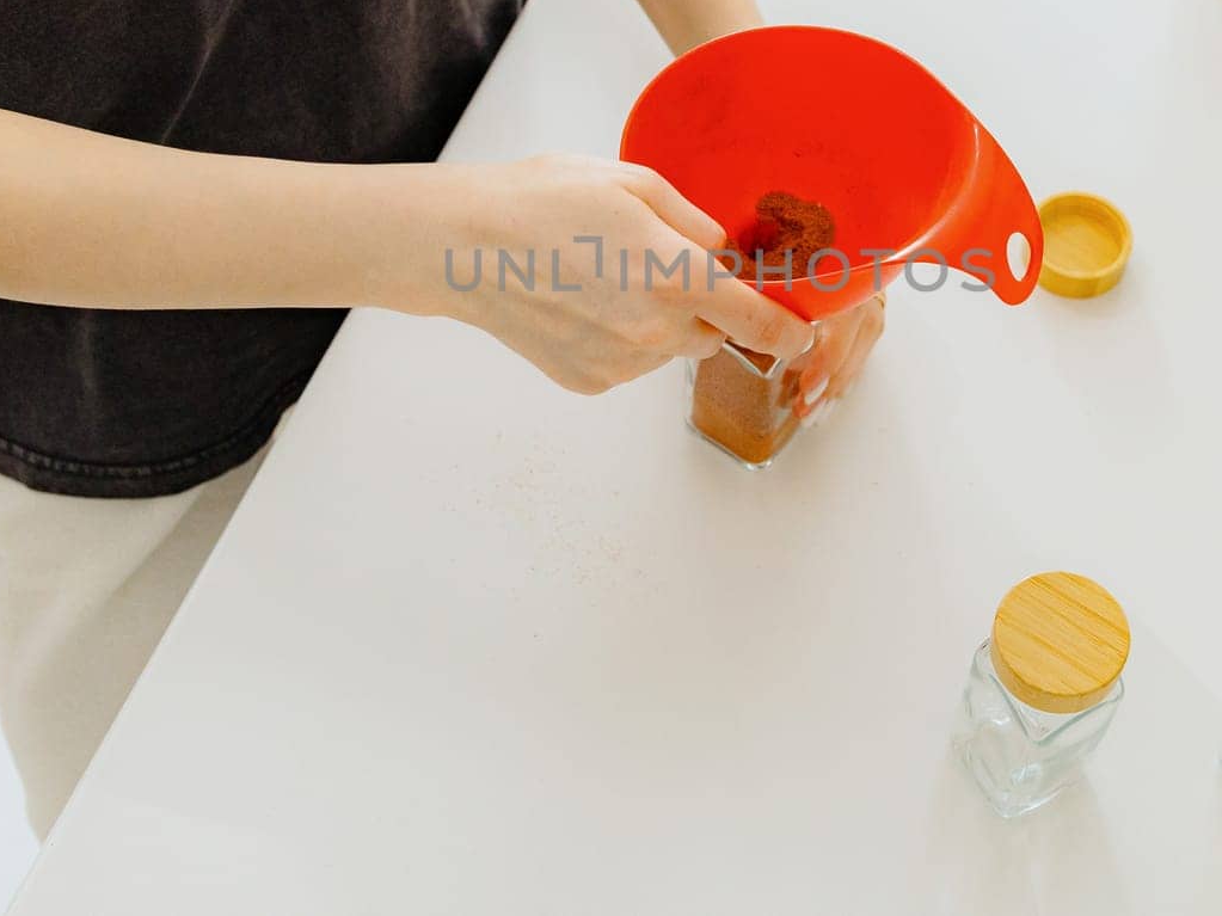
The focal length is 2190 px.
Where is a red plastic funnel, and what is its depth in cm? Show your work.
Location: (840, 160)
Endpoints: (649, 84), (1039, 244)
Size in pixels = sqrt((1039 - 649)^2 + (244 - 84)^2) = 422 px
Real size: about 15.0 cm
Depth = focal length * real size / size in pixels = 2190 * 15.0 / 422 = 77.8 cm
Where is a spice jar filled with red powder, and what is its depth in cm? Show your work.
Location: (756, 377)
Endpoints: (735, 458), (797, 196)
Size in pixels = sqrt((797 - 735)^2 + (458 - 196)^2) = 269 px
Real size: about 9.6 cm
Depth = focal length * real size / size in pixels = 2190 * 9.6 / 269 = 78.2 cm
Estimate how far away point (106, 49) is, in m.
0.81
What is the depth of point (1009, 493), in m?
0.81
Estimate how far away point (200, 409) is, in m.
0.94
